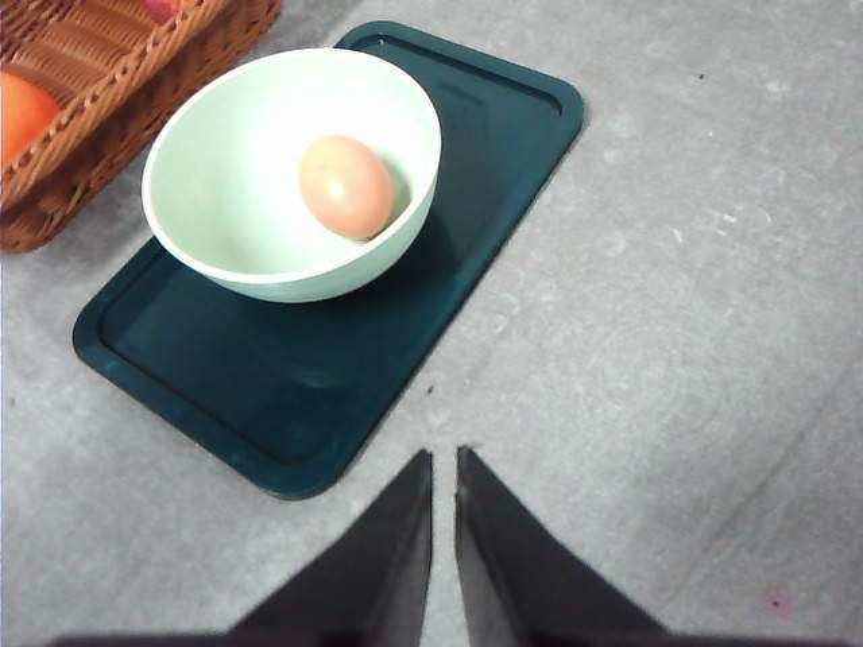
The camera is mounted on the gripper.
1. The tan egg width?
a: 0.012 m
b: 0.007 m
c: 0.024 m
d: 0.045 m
d
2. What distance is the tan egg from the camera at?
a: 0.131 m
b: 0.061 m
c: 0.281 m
c
